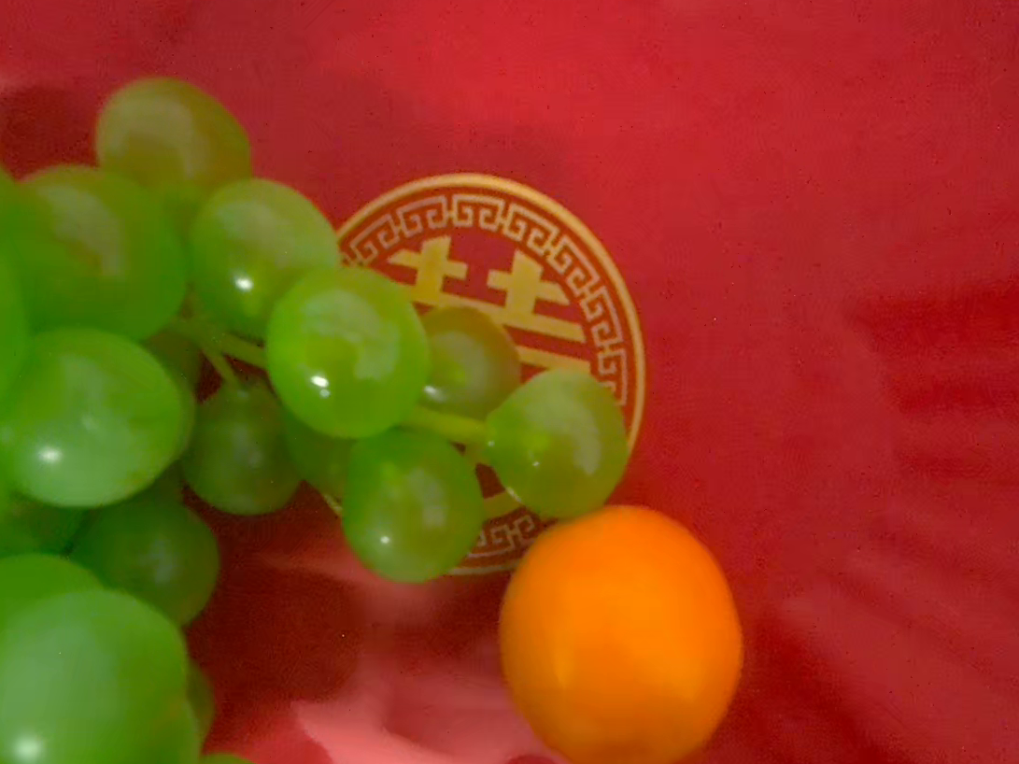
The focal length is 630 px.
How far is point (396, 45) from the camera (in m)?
0.094
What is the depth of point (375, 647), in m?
0.106
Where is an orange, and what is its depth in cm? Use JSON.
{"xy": [602, 601], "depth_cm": 7.4}
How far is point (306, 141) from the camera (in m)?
0.098
